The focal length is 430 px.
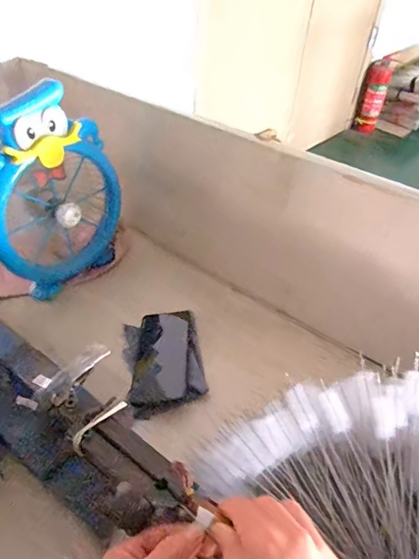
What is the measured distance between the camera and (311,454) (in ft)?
1.504

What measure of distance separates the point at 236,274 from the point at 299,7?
6.104 ft

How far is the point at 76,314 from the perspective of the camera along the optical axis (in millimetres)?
731

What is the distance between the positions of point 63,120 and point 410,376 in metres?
0.550

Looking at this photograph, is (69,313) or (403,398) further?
(69,313)

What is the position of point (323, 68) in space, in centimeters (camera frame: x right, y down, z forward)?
(62.1, -115.3, 236.5)

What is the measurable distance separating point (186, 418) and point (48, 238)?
0.358 metres

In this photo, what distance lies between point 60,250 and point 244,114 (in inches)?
73.18

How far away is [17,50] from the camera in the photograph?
2.855ft

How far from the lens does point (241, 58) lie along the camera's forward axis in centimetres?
214.4

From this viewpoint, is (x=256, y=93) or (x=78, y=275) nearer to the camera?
(x=78, y=275)

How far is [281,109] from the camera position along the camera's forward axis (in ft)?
7.590

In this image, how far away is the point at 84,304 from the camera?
741 millimetres

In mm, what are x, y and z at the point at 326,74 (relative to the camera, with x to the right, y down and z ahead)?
(652, -1146, 2419)

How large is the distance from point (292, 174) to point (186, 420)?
1.182 feet

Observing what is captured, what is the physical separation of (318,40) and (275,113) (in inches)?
15.83

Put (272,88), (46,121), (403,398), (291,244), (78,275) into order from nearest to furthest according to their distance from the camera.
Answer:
1. (403,398)
2. (46,121)
3. (291,244)
4. (78,275)
5. (272,88)

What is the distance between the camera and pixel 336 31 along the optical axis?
7.420 ft

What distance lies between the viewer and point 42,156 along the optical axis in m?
0.608

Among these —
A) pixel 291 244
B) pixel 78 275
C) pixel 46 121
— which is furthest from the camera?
pixel 78 275

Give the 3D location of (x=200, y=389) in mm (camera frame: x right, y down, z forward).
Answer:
(-12, 151, 594)

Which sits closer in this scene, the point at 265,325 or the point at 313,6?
the point at 265,325

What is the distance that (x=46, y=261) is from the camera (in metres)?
0.703
